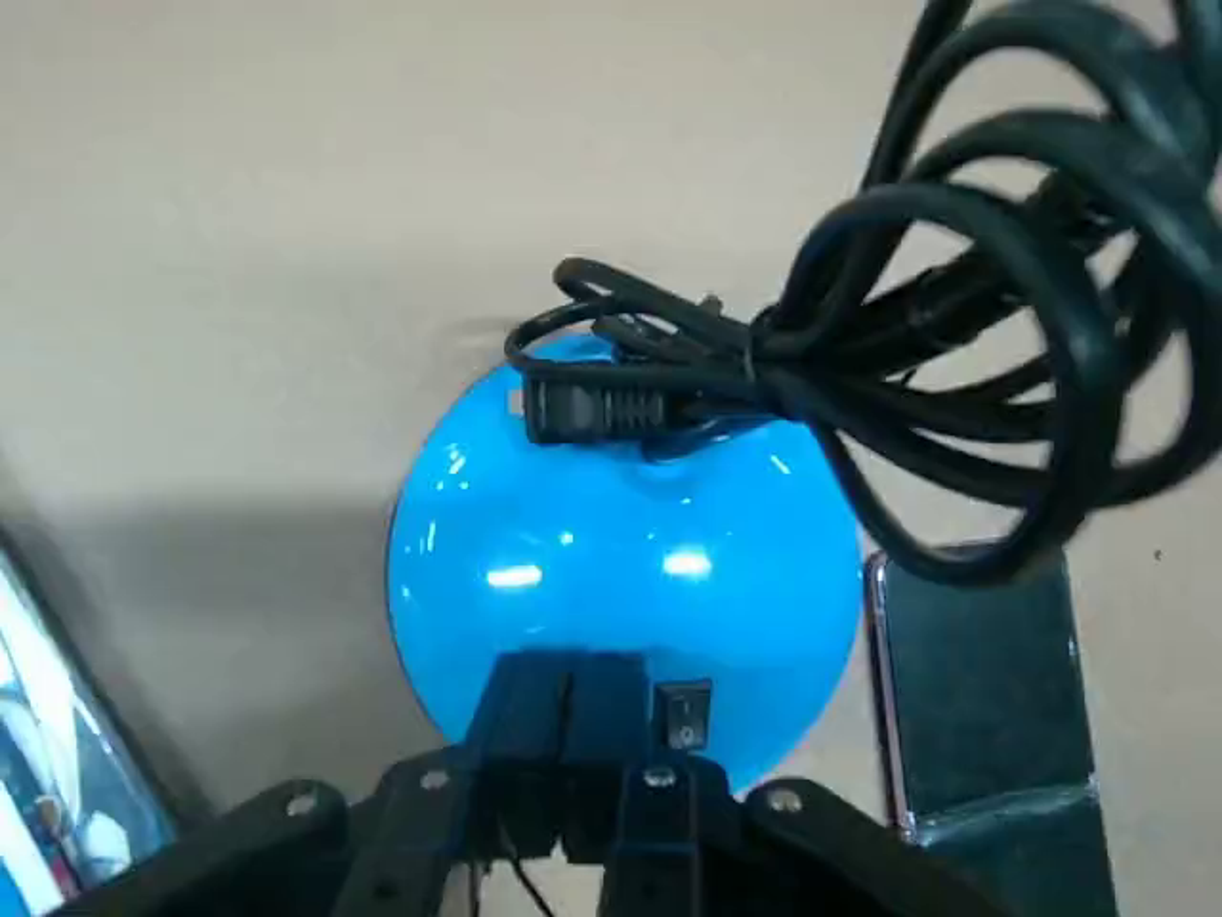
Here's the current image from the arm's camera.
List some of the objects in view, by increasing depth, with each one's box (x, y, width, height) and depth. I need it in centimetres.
- black power cable: [506, 0, 716, 583], 8.6 cm
- black smartphone: [0, 533, 179, 382], 17.1 cm
- blue plate: [388, 367, 473, 422], 21.6 cm
- black smartphone: [867, 554, 250, 363], 23.6 cm

